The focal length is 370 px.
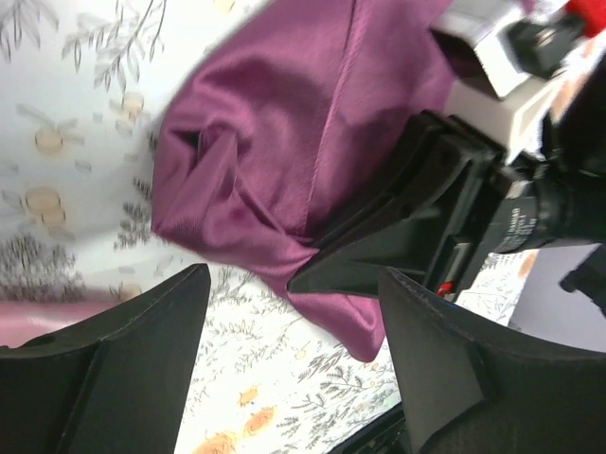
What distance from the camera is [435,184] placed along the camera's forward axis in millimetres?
184

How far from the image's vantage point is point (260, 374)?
10.55 inches

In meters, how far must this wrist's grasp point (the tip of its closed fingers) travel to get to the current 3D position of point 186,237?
0.051

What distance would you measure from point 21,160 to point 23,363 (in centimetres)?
11.5

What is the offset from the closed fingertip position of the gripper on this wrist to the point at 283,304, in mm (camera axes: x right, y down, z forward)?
(-7, 32, 102)

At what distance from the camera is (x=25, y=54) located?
0.124 metres

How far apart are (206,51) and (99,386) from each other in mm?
137

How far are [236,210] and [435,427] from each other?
0.125 meters

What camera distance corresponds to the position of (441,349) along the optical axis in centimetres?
8.6

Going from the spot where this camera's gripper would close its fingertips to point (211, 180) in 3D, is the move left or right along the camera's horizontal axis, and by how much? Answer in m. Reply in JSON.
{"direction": "left", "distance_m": 0.035}

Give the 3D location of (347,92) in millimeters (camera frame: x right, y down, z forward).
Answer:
(29, -77, 207)

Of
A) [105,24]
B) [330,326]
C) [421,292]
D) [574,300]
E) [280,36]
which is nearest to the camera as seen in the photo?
[421,292]

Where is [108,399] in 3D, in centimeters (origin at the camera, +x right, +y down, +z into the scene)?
(-3.7, 3.3, 7.3)

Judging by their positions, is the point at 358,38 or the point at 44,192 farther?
the point at 358,38

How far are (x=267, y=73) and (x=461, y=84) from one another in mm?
108

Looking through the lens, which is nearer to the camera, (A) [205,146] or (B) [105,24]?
(B) [105,24]

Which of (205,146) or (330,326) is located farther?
(330,326)

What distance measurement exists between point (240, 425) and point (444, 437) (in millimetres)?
232

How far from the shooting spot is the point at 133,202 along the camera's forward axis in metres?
0.165

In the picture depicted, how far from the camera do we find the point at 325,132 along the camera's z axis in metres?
0.199

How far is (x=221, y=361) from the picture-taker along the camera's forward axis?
9.42 inches

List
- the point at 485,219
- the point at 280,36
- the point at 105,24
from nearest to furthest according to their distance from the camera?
the point at 105,24, the point at 280,36, the point at 485,219

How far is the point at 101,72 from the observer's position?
0.453ft

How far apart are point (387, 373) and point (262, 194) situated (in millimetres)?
283

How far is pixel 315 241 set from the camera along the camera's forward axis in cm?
22.1

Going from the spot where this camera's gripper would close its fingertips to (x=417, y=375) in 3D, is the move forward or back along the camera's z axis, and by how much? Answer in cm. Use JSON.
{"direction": "back", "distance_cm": 4.6}

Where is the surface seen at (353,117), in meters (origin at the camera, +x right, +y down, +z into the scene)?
(0.034, -0.066, 0.217)
